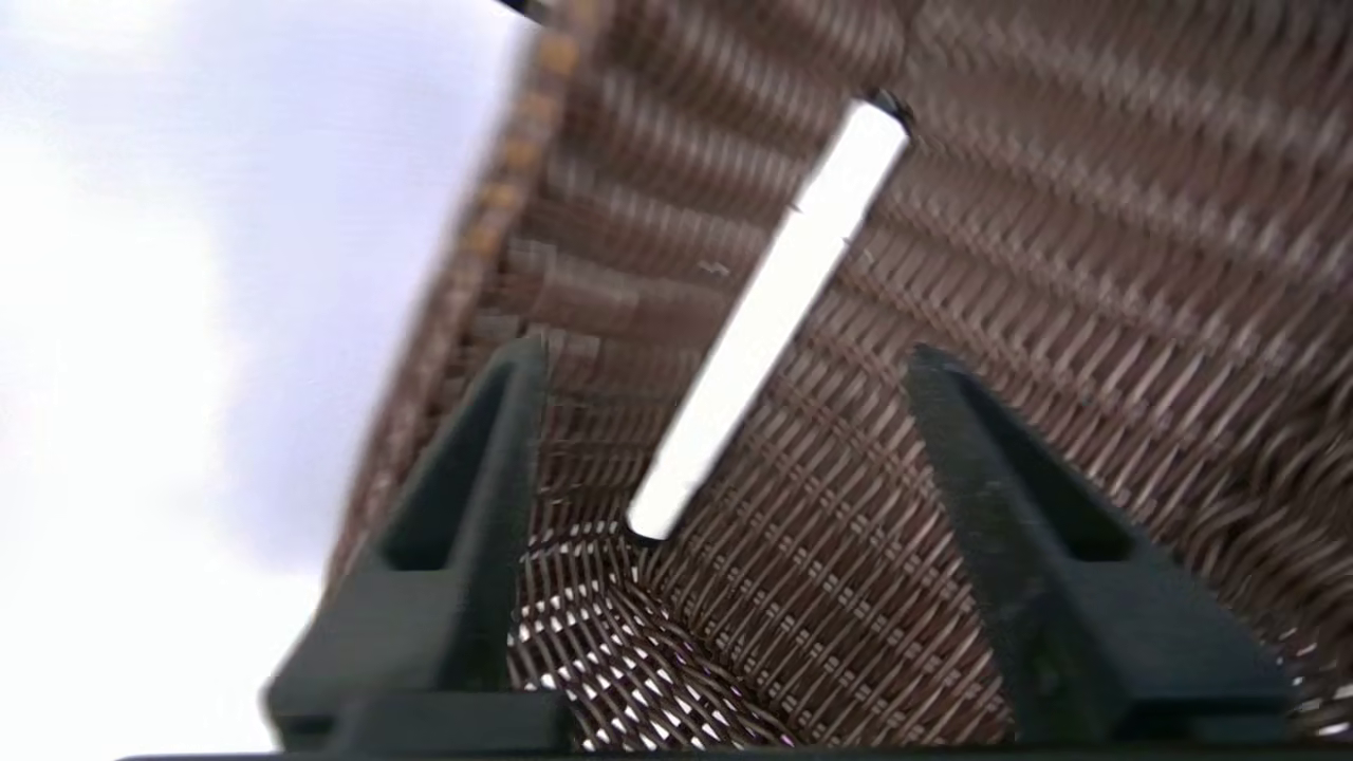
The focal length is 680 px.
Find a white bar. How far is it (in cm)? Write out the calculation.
Pixel: (765, 315)
Endpoints: (639, 535), (893, 97)
Size in pixels = sqrt((893 - 639)^2 + (535 - 97)^2) = 506 px
Real size ≈ 15.4 cm
Distance = focal length * real size / size in pixels = 680 * 15.4 / 506 = 20.7 cm
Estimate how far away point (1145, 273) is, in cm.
15.6
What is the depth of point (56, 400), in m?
0.124
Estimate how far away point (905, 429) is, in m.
0.190
